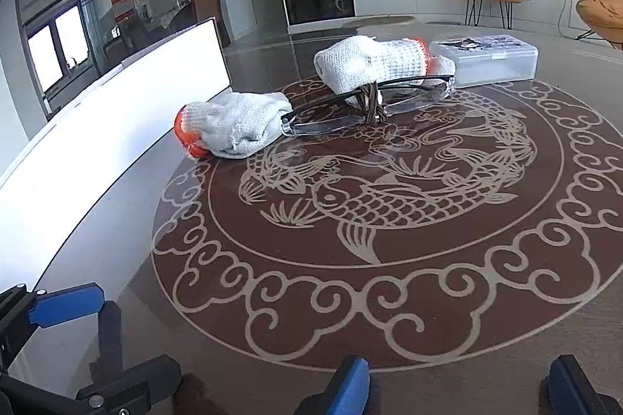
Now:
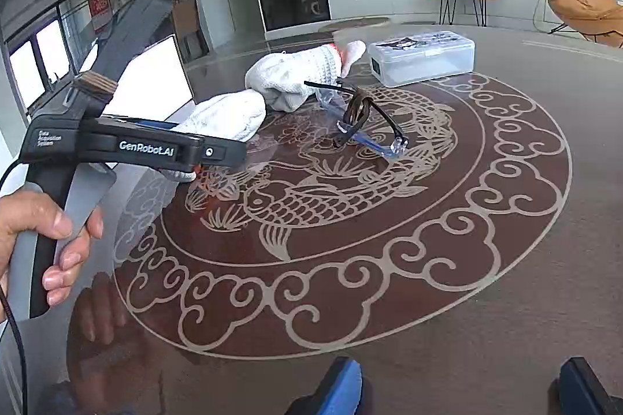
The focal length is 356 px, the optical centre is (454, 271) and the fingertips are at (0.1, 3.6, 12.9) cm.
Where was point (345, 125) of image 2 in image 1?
[416, 123]
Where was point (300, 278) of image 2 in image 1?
[395, 284]
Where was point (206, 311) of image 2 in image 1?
[280, 316]
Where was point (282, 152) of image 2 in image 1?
[349, 146]
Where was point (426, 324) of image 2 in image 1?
[536, 335]
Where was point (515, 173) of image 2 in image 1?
[598, 187]
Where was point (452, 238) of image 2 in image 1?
[551, 249]
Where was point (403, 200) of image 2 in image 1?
[495, 207]
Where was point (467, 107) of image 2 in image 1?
[538, 115]
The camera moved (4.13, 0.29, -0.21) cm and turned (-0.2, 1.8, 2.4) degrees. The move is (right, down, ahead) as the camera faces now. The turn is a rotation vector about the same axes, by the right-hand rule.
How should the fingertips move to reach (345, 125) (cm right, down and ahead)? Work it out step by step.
Same point in image 1: (416, 123)
Lens distortion: too large to triangulate
Depth ≈ 23.6 cm
Right of the camera ≈ -8.0 cm
Down from the camera ≈ -10.7 cm
Offset = (right, down, depth) − fingertips = (-8.0, -10.7, 23.6) − (0.1, 3.6, 12.9) = (-8.1, -14.3, 10.7) cm
Between the fingers? no
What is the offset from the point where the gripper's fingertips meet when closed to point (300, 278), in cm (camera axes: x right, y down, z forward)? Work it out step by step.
Same point in image 1: (395, 284)
Lens distortion: too large to triangulate
Depth ≈ 15.4 cm
Right of the camera ≈ -7.2 cm
Down from the camera ≈ 0.3 cm
Offset = (right, down, depth) − fingertips = (-7.2, 0.3, 15.4) − (0.1, 3.6, 12.9) = (-7.3, -3.3, 2.5) cm
Between the fingers? no
